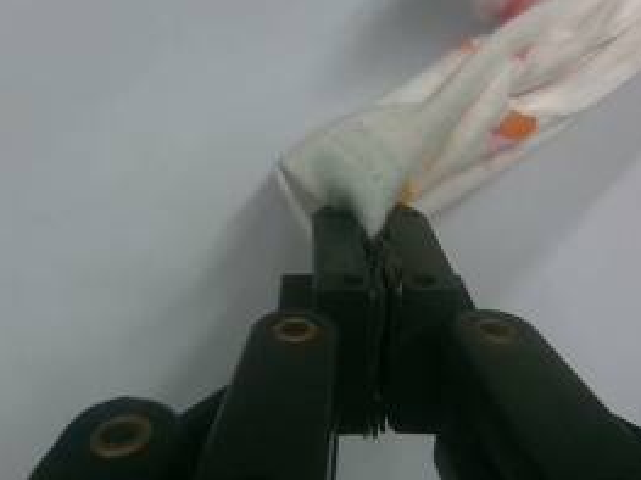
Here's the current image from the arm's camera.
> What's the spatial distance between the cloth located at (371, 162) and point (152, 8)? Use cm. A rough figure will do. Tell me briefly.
About 14 cm apart.
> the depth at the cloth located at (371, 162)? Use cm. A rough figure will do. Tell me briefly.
Depth: 11 cm.
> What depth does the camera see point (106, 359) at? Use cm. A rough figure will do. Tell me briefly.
15 cm from the camera.
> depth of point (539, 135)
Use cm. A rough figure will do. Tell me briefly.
Approximately 16 cm.
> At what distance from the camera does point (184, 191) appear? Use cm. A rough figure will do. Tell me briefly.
The camera is 17 cm from point (184, 191).
